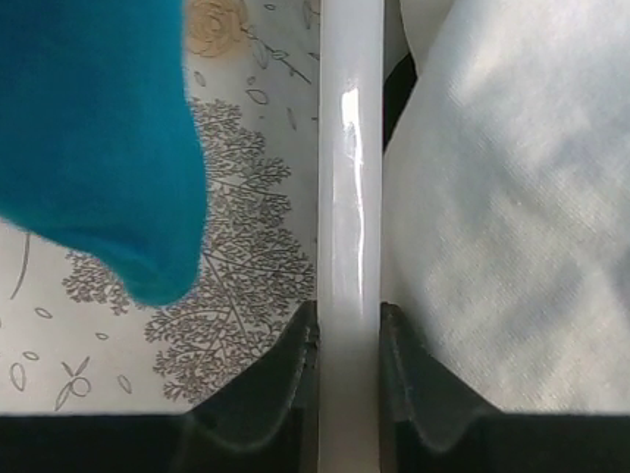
[request] Work out how far pixel (256, 250) is from the camera's viewpoint.
[reply] 0.224 m
[request] How far does pixel (270, 146) lie from the point of view of this shot?
[reply] 0.225 m
[request] Between pixel (234, 425) and pixel (207, 306), how far is it?
[reply] 0.150 m
[request] Depth of pixel (93, 392) minus depth of pixel (322, 456)?
[reply] 0.091 m
[request] Distance from pixel (270, 146) to pixel (322, 456)?
[reply] 0.132 m
[request] Pixel (389, 385) — depth?
[reply] 0.092 m
